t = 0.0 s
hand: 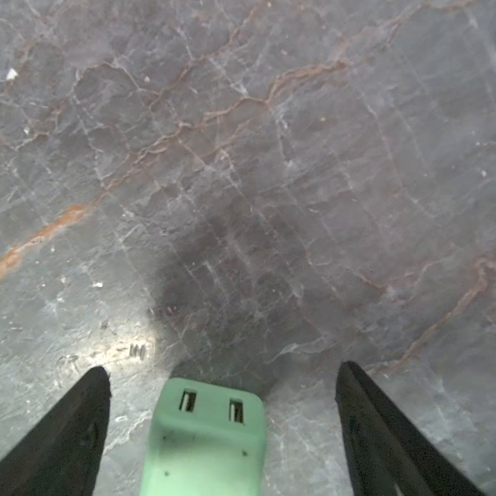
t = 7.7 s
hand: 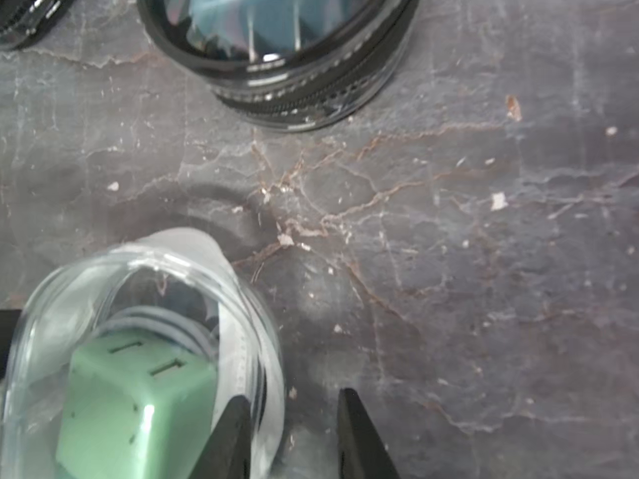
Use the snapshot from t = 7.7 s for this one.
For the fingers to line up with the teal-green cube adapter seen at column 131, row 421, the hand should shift 1.6 inches left.
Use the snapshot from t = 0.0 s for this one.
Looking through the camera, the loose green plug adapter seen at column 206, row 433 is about 4.0 inches away.
